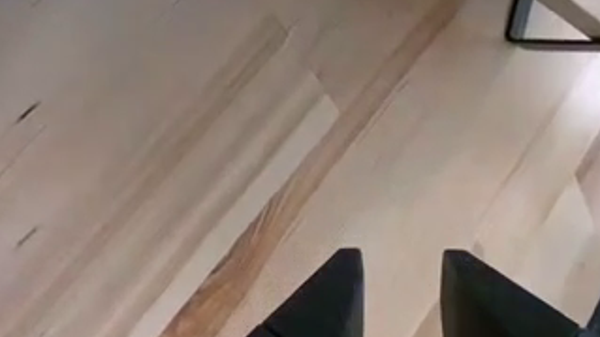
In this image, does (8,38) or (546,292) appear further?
(546,292)

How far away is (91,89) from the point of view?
0.482 feet

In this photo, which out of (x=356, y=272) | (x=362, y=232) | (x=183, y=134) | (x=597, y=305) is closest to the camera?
(x=356, y=272)

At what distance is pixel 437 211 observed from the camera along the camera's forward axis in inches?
9.23

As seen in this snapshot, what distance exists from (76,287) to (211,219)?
0.039 metres

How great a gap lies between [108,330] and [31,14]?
3.12 inches

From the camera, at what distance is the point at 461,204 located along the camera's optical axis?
0.798ft

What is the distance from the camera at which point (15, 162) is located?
14.0 centimetres

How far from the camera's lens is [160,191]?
0.163 metres

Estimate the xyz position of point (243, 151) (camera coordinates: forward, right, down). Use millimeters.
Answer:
(176, -16, -5)

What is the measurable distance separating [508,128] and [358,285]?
0.188 metres

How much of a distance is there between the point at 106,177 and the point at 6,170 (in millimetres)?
22

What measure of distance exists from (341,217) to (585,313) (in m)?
0.213

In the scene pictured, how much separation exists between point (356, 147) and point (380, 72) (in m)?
0.026

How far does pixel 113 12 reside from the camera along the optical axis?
5.78 inches

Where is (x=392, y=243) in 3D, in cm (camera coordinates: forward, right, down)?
(22.2, 3.4, 2.8)

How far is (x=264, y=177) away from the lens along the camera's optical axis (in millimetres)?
182

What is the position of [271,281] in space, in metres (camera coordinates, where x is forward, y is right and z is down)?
(0.190, -0.008, 0.035)

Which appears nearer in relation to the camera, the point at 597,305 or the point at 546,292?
the point at 546,292

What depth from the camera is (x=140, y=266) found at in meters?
0.163

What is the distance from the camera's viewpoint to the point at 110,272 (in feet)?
0.519

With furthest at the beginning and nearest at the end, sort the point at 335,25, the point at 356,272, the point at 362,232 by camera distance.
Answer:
the point at 362,232 > the point at 335,25 > the point at 356,272

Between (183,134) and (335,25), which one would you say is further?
(335,25)
